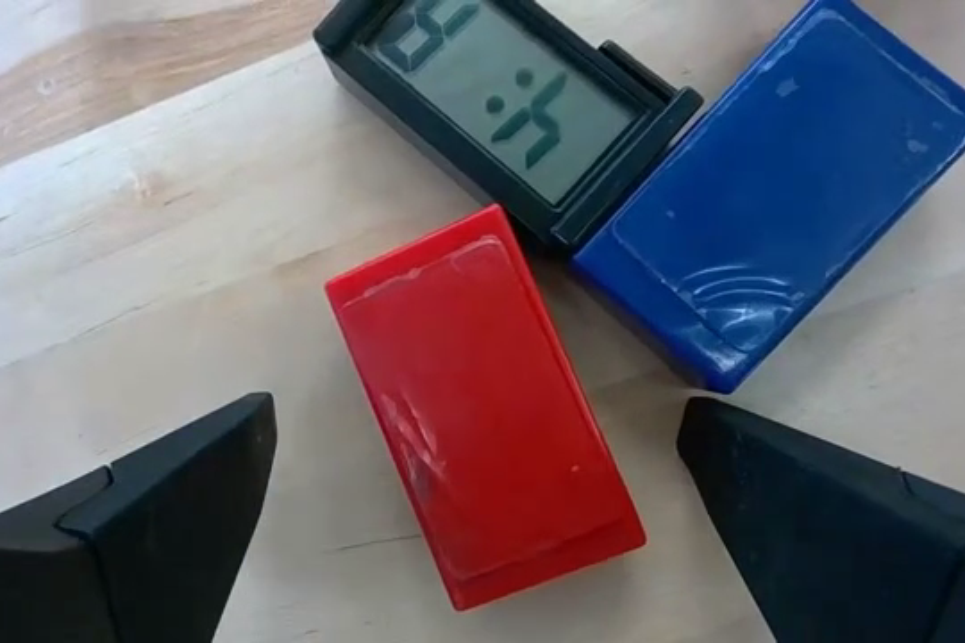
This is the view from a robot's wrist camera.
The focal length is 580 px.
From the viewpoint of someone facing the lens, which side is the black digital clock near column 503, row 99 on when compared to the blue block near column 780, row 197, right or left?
Right
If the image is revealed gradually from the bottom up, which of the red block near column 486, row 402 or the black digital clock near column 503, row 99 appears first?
The red block
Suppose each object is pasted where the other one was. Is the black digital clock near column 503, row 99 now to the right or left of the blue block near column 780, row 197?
Right
